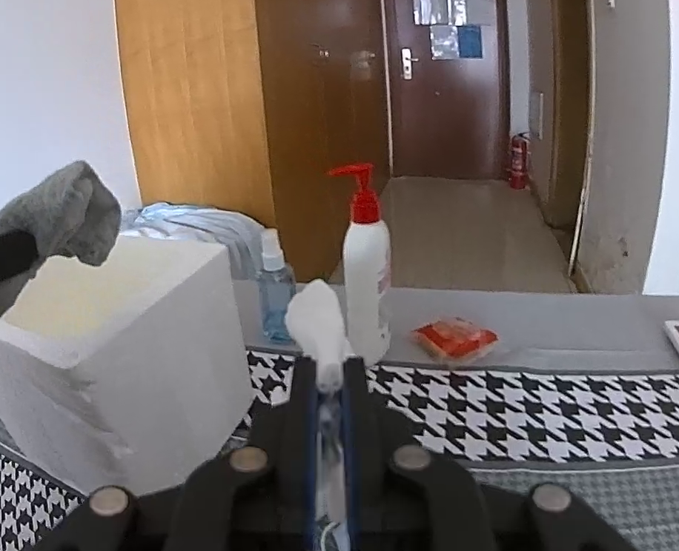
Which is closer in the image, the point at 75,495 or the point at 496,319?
the point at 75,495

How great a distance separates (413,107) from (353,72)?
4.127 feet

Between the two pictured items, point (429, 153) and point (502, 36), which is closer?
point (502, 36)

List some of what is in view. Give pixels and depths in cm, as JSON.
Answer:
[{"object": "foam box", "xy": [104, 349], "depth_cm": 23.0}, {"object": "pump bottle", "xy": [365, 283], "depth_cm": 41.9}, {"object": "desk", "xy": [549, 416], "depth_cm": 36.6}]

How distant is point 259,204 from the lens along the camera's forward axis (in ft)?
5.181

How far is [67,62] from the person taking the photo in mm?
1194

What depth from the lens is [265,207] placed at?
1.581 meters

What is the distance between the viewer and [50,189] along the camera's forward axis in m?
0.163

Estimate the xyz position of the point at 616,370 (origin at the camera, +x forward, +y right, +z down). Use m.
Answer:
(0.405, 0.289, 0.102)

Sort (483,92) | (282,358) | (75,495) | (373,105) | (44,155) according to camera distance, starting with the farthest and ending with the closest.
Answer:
1. (483,92)
2. (373,105)
3. (44,155)
4. (282,358)
5. (75,495)

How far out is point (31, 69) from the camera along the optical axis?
1059 mm

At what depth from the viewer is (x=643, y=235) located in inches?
48.85

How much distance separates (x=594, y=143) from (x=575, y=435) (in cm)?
182.1

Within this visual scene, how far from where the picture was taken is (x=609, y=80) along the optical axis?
1457mm

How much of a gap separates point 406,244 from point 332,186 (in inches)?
24.64

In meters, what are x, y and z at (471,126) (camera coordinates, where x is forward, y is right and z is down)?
(3.595, 1.123, -1.254)

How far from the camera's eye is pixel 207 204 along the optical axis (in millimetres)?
1636

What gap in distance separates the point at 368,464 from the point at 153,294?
0.790 ft
